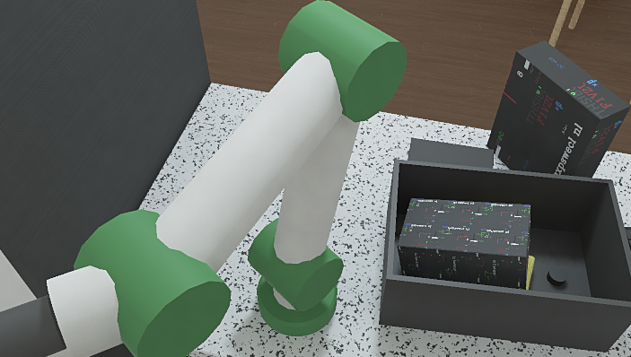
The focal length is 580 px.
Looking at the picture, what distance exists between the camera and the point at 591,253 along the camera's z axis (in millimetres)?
836

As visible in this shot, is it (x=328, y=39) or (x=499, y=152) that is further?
(x=499, y=152)

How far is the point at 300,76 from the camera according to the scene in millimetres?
518

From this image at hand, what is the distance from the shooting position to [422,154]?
37.44 inches

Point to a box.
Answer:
(466, 242)

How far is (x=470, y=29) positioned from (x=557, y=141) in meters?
2.01

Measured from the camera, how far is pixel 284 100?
0.51 metres

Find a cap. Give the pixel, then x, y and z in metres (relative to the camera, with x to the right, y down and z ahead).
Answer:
(556, 275), at (0.343, 0.138, 0.829)

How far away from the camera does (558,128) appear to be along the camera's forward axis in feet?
2.77

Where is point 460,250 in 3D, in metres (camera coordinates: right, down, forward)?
(0.186, 0.093, 0.749)

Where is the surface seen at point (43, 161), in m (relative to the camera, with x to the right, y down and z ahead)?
(-0.321, -0.020, 0.687)

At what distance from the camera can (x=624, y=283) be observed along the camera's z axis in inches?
28.49

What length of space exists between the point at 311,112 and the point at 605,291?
517 millimetres

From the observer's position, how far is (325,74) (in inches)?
20.47

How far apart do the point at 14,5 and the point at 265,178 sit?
1.112ft

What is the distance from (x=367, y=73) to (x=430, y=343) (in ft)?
1.38

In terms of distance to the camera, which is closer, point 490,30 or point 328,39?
point 328,39

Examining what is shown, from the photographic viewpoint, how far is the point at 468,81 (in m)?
2.48
